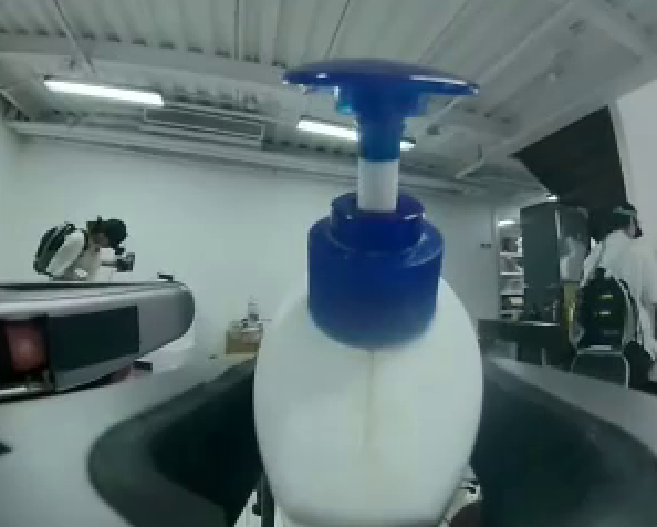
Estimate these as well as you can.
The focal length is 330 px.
Where in the image can you see a bottle? Write 'not visible' for anything that's not in the picture.

column 368, row 419

